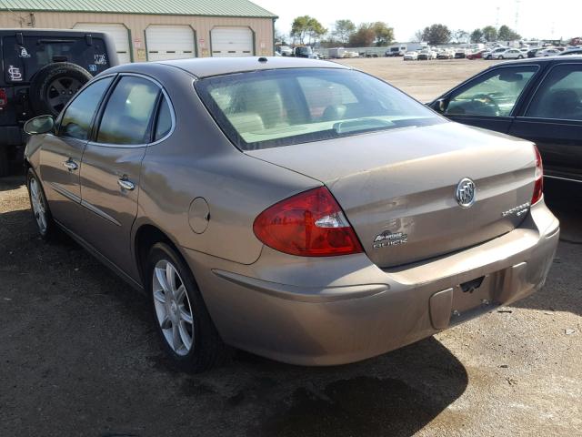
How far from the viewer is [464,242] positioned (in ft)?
8.98

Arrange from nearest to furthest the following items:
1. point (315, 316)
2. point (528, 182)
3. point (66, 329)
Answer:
point (315, 316)
point (528, 182)
point (66, 329)

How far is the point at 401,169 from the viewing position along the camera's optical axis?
101 inches

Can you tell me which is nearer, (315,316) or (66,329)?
(315,316)

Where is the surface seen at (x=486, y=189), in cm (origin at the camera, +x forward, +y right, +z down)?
(279, 93, -14)

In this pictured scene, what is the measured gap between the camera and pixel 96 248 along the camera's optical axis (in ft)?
13.4

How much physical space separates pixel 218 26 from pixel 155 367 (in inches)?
1296

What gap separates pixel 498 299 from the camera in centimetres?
281

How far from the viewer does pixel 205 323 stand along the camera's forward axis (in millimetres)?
2895

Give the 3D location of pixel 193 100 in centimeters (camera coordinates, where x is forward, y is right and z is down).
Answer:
(308, -51, -62)

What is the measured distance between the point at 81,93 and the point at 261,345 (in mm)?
2802

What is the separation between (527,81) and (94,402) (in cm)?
449

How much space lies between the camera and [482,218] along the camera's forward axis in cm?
277

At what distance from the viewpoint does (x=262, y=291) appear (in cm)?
245

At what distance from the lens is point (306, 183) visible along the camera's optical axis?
2.43 meters

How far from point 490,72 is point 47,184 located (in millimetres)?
4175

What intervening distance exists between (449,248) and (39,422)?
6.87ft

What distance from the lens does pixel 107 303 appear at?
13.4ft

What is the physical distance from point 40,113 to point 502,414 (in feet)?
20.9

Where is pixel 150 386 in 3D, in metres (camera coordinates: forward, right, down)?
(3.06, -0.73, 0.88)

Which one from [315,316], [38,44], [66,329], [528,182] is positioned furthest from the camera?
[38,44]

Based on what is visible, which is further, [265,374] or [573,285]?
[573,285]

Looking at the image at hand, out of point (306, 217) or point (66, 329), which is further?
point (66, 329)
